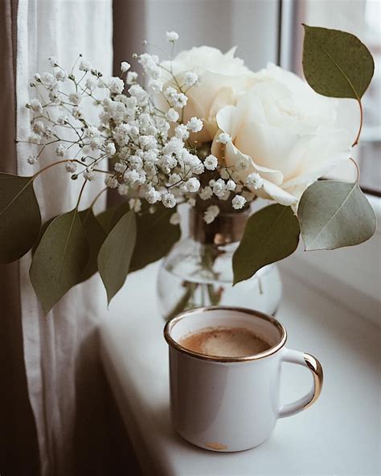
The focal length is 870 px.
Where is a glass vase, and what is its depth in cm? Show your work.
Position in the image: (213, 270)
Edges: (161, 262), (280, 281)
Span in the image = √((280 − 161)² + (281 − 262)²) = 121 px
Real span ≈ 10.5 cm
Distance from the camera = focal length × real span ÷ span in the image = 870 × 10.5 ÷ 121 = 75.5 cm
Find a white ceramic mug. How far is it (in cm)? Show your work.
Position in the image: (231, 382)
Edges: (170, 358), (305, 408)
Span in the image = √((305 − 170)² + (408 − 358)²) = 144 px
Real span ≈ 10.0 cm
Distance from the camera = focal length × real span ÷ span in the image = 870 × 10.0 ÷ 144 = 60.4 cm
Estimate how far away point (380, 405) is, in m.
0.669
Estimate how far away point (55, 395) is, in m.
0.750
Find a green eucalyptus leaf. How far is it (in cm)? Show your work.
Position in the image: (59, 259)
Edges: (43, 311), (75, 209)
Span in the image = √((75 − 43)² + (311 − 209)²) = 107 px
Real span ≈ 7.9 cm
Distance from the camera = focal length × real span ÷ span in the image = 870 × 7.9 ÷ 107 = 64.2 cm
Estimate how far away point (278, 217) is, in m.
0.667
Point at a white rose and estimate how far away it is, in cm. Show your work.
Position in the image: (282, 135)
Edges: (239, 101), (325, 172)
Span in the image = √((325 − 239)² + (172 − 101)²) = 112 px
Real span ≈ 8.3 cm
Distance from the camera = focal length × real span ÷ span in the image = 870 × 8.3 ÷ 112 = 64.5 cm
